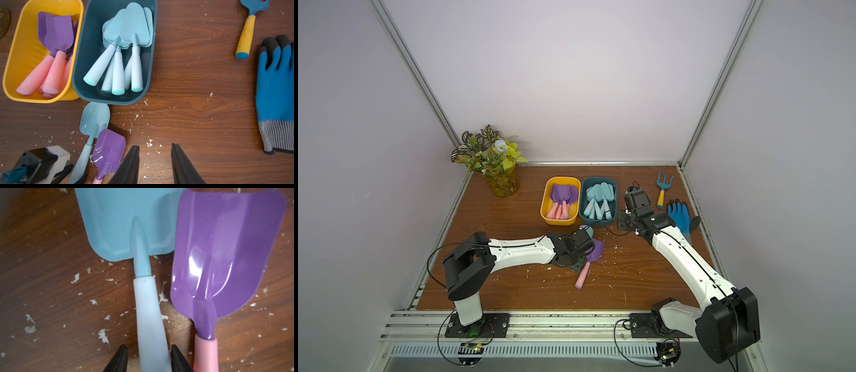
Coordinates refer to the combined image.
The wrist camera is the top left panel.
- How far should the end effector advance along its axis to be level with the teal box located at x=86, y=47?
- 18.5 cm
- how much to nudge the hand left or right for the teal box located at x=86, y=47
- Left: 15.1 cm
